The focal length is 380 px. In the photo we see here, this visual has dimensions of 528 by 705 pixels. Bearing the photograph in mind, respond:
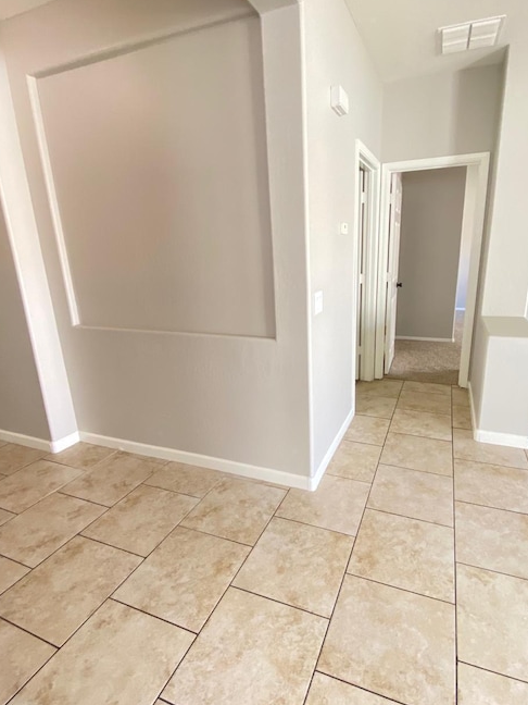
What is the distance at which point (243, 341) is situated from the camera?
2.20m

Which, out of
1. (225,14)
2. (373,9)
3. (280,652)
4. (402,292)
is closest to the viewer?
(280,652)

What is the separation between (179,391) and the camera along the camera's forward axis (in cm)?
251

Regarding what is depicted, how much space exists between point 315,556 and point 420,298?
4572 millimetres

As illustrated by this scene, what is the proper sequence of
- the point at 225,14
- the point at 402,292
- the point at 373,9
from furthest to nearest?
the point at 402,292 > the point at 373,9 > the point at 225,14

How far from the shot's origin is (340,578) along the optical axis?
1665 millimetres

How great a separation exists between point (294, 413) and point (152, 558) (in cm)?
100

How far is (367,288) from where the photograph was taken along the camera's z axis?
3681 millimetres

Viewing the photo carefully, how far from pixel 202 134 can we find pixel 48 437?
2.36 meters

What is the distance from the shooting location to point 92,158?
7.75 ft

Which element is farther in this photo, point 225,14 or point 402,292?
point 402,292

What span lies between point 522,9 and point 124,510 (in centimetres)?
380

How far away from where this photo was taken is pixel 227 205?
206cm

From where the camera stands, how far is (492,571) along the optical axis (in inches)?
63.9

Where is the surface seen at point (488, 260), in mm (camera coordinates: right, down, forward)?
(1813, -739, 2925)

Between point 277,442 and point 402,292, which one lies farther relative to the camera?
point 402,292

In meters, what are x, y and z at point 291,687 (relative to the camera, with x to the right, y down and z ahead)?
(0.10, 1.12, 1.28)

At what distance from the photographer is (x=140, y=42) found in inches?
80.7

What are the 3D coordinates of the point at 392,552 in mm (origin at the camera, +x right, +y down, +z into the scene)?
(621, 950, 1773)

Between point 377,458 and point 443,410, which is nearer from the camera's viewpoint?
point 377,458

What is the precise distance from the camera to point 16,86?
8.10 ft

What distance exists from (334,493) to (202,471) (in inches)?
34.6

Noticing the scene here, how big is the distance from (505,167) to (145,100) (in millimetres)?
2532
